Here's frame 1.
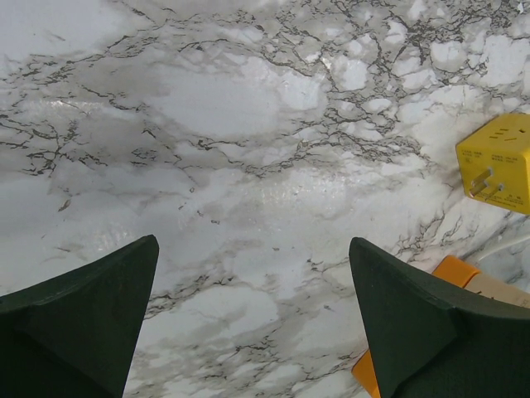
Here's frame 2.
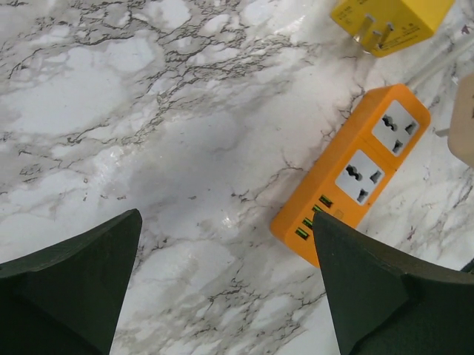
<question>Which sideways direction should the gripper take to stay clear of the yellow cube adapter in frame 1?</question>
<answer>Left</answer>
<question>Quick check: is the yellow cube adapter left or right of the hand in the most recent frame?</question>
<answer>Right</answer>
